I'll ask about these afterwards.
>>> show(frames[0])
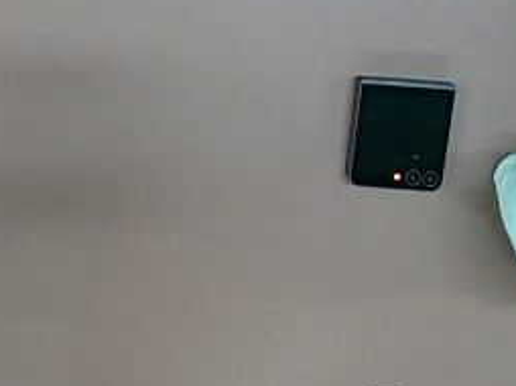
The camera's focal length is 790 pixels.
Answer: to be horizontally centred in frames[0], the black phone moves left.
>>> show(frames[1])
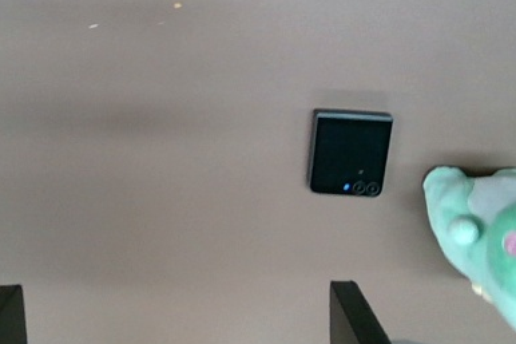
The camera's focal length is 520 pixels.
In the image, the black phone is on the right.
